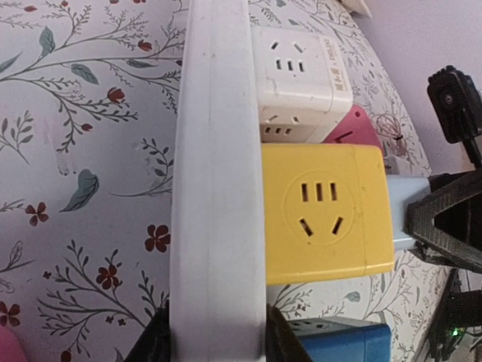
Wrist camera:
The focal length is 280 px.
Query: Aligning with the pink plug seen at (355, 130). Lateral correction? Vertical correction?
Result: 5.1 in right, 1.0 in up
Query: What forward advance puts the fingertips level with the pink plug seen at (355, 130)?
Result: 6.9 in
